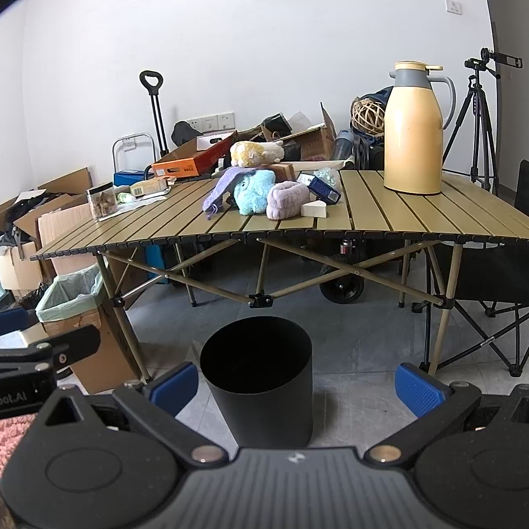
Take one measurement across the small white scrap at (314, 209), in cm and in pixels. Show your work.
Actual size: about 4.3 cm
Endpoints: (301, 209), (326, 209)
Size in pixels = 326 - 301 = 25 px
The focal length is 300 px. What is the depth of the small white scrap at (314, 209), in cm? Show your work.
Distance from the camera = focal length * actual size / size in pixels = 300 * 4.3 / 25 = 51.6 cm
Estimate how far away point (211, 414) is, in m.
0.748
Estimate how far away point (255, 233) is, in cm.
46.6
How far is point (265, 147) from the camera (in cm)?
58.7
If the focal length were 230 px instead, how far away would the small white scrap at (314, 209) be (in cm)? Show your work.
Distance from the camera = focal length * actual size / size in pixels = 230 * 4.3 / 25 = 39.6 cm
